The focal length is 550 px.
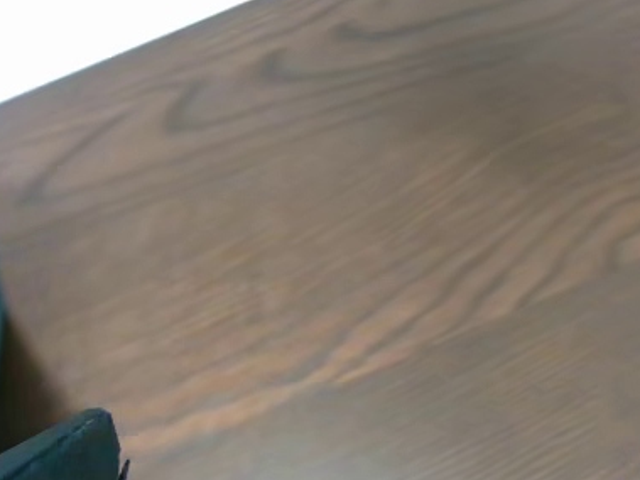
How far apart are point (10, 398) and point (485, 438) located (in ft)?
1.163

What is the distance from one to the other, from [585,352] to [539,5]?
29.3cm

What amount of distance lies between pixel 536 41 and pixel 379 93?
0.455 ft

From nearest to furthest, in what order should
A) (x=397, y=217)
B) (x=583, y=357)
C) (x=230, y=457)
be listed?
(x=583, y=357) < (x=230, y=457) < (x=397, y=217)

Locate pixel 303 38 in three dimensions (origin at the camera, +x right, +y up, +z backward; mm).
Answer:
(-13, 178, -490)

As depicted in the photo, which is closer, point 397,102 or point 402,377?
point 402,377

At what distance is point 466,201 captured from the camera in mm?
412

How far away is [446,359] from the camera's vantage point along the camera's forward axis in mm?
379

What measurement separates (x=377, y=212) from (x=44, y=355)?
0.918ft

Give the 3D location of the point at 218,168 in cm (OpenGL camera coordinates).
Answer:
(-8.2, 5.9, -46.5)

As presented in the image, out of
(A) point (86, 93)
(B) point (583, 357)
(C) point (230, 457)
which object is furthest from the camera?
(A) point (86, 93)

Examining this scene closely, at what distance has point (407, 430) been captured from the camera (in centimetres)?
37.0

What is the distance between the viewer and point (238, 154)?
0.465 m

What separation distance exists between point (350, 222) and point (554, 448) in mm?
217

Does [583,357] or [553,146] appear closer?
[583,357]

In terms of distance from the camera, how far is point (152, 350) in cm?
42.6

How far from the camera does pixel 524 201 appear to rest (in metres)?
0.403

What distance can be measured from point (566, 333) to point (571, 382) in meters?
0.034

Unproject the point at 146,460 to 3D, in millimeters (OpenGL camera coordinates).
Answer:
(-123, -157, -401)

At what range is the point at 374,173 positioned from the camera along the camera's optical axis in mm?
435

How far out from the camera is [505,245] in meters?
0.395

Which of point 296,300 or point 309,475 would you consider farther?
point 296,300

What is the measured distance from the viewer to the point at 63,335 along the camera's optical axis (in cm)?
44.5
